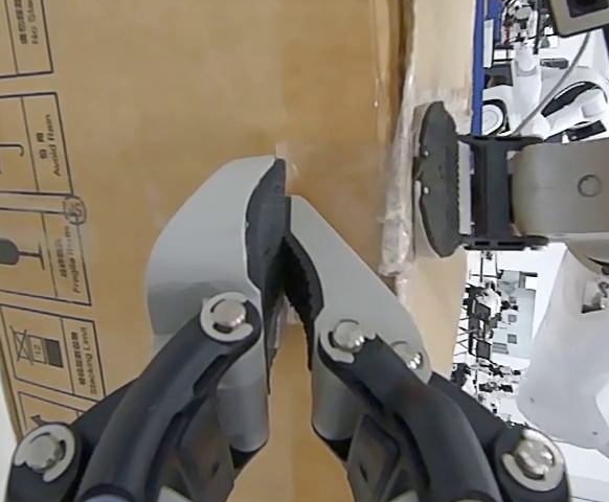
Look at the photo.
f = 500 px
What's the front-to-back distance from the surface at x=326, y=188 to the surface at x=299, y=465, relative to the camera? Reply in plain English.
Approximately 0.032 metres.
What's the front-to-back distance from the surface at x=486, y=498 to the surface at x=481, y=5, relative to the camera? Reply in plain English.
Approximately 0.936 metres.
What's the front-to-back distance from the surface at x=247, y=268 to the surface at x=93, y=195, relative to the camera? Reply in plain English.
Approximately 0.055 metres.
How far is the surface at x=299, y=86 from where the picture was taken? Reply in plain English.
About 0.118 metres.
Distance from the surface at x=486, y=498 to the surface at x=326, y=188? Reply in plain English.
roughly 0.077 metres
